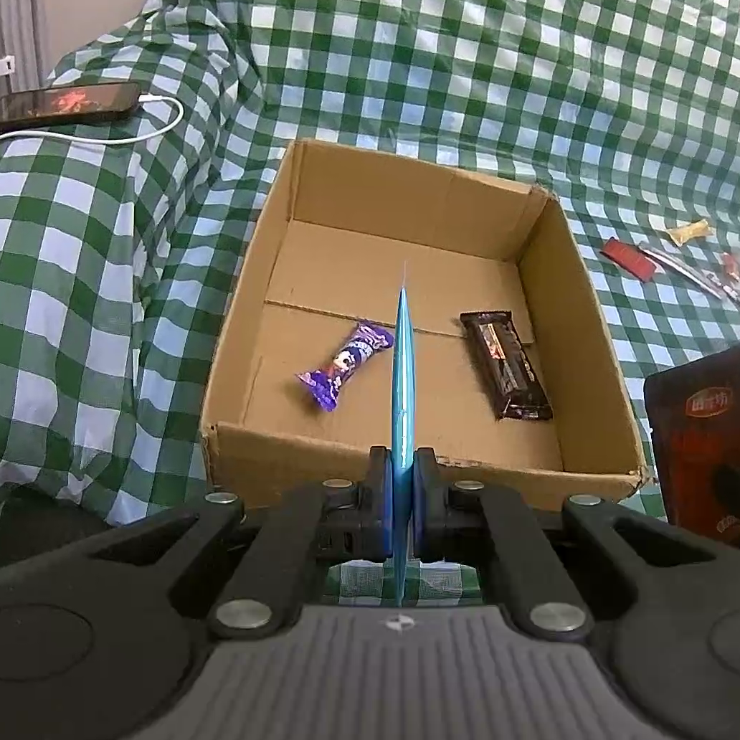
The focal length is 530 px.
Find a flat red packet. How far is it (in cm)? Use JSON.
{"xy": [713, 424], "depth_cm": 19.0}
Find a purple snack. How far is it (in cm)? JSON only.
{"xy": [347, 363], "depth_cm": 42.0}
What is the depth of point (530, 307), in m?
0.552
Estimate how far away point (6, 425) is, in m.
0.247
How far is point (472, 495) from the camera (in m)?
0.102
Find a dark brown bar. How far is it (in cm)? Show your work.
Location: (508, 363)
Opposite edges: (481, 375), (528, 357)
Size in pixels = √((528 − 481)² + (375 − 357)²) = 50 px
True size ≈ 4.7 cm
Depth = focal length × true size / size in pixels = 530 × 4.7 / 50 = 49.8 cm
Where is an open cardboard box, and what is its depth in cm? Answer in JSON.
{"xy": [584, 310], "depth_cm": 44.7}
